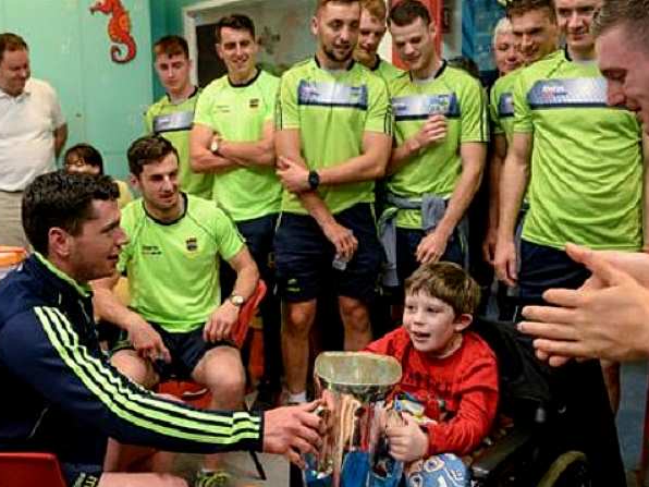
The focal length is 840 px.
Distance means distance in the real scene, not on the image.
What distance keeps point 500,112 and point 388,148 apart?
1.52ft

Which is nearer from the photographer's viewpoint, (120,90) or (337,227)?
(337,227)

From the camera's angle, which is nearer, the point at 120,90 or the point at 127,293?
the point at 127,293

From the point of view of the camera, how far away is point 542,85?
281 centimetres

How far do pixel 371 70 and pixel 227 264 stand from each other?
1005mm

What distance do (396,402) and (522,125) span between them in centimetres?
123

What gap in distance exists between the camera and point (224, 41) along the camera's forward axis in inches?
147

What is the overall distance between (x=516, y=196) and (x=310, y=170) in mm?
815

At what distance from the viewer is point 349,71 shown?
332 centimetres

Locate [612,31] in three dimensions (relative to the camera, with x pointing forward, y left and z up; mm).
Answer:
(1403, -488, 360)

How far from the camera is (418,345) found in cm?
237

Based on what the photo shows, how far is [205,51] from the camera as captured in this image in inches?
238

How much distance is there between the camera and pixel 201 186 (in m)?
3.88

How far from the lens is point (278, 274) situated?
135 inches

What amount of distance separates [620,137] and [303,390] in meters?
1.68

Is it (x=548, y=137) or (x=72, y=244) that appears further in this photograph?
(x=548, y=137)

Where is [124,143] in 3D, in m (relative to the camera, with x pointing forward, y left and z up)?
(5.74, 1.36, 0.68)

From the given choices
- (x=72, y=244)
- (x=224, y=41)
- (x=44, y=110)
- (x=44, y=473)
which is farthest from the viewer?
(x=44, y=110)

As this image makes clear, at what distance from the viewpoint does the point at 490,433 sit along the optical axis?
229 centimetres

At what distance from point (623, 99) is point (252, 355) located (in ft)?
9.41

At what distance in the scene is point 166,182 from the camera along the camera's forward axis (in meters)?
3.06

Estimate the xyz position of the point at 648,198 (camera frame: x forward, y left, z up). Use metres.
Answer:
(2.69, -1.05, 0.15)

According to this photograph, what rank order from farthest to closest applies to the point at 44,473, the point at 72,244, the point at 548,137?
the point at 548,137, the point at 72,244, the point at 44,473
